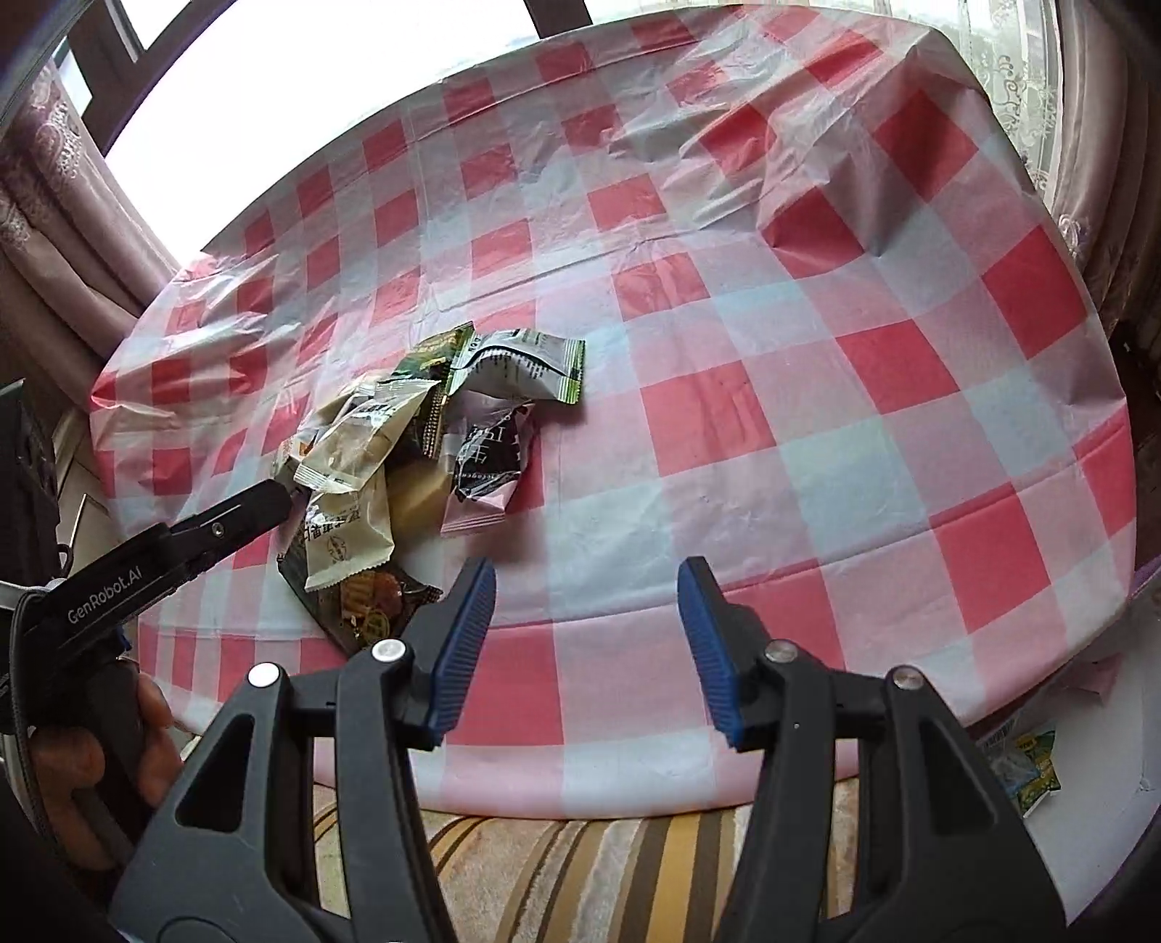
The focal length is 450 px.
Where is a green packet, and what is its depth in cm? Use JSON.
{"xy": [517, 361], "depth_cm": 22.9}
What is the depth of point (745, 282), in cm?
25.0
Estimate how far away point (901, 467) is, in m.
0.164
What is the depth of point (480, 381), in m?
0.233
